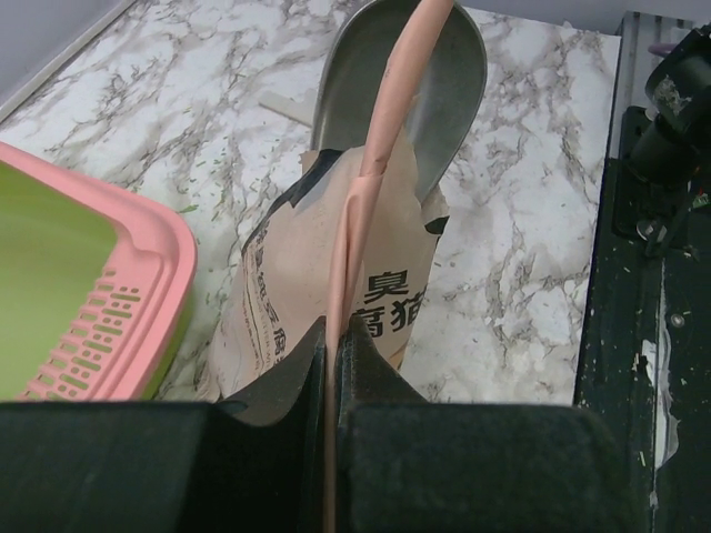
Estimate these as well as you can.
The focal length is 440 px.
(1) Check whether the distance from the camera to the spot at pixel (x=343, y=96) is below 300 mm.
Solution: yes
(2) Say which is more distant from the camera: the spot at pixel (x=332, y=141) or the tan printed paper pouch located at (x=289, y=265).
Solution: The spot at pixel (x=332, y=141) lies farther out.
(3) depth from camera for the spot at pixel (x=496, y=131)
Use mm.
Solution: Looks like 521 mm.
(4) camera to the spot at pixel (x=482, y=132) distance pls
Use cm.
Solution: It's about 52 cm away.
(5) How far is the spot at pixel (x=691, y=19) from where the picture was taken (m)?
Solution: I'd estimate 0.61 m.
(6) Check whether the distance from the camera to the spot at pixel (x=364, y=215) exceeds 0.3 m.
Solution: no
